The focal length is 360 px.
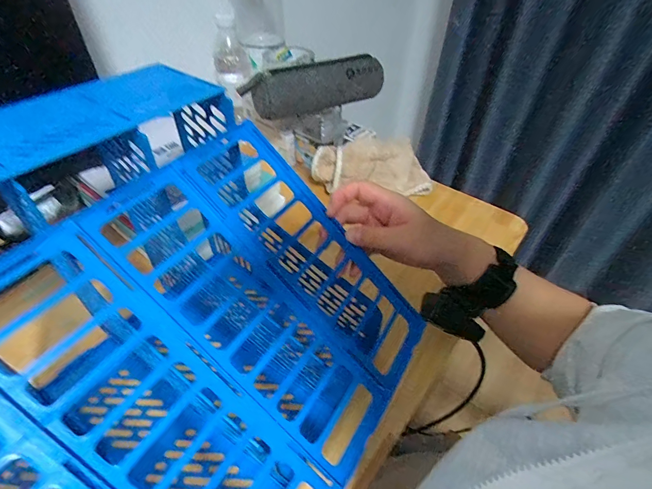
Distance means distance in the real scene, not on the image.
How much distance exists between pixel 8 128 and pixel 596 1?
0.460 metres

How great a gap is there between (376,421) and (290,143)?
480 millimetres

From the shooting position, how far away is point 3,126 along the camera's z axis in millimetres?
241

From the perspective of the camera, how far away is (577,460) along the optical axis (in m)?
0.173

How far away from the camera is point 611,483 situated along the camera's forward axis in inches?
6.11

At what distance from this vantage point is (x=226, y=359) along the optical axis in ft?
0.796

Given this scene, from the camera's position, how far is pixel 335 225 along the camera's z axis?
1.072 ft

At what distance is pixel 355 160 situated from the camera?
57.2 cm

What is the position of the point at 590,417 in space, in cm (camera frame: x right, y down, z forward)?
(15.5, 10.1, 21.2)

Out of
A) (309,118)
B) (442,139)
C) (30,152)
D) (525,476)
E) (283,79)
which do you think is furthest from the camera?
(442,139)

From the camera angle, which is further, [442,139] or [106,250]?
[442,139]

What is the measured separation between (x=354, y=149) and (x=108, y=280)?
1.398ft

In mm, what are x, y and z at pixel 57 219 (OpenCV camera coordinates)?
(-370, -35, 499)

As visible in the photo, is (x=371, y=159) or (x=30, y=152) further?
(x=371, y=159)

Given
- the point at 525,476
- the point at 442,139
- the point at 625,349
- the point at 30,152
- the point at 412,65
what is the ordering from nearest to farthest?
the point at 525,476
the point at 30,152
the point at 625,349
the point at 442,139
the point at 412,65

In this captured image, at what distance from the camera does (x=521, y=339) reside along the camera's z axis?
1.249 feet

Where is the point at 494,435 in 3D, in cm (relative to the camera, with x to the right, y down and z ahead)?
(12.0, 13.7, 25.9)

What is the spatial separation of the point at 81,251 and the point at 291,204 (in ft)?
0.530

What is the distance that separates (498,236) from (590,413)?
15.50 inches

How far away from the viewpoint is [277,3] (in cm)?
64.0

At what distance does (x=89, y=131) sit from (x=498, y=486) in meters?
0.324

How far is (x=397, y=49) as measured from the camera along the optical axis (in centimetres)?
140.0

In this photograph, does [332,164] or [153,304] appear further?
[332,164]
